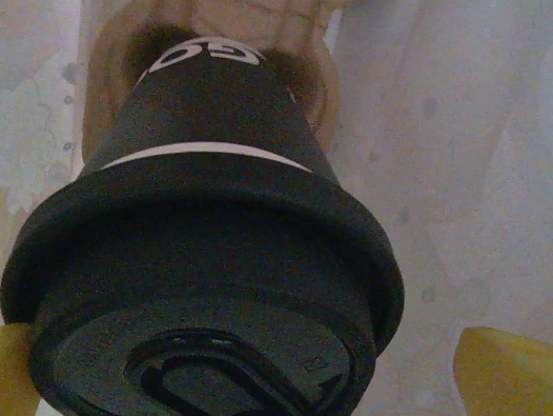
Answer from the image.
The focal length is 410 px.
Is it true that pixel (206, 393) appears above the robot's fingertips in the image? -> No.
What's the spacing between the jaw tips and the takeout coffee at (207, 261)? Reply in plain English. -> Distance from the fingertips to the takeout coffee at (207, 261): 1.4 inches.
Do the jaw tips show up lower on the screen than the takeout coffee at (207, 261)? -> Yes.
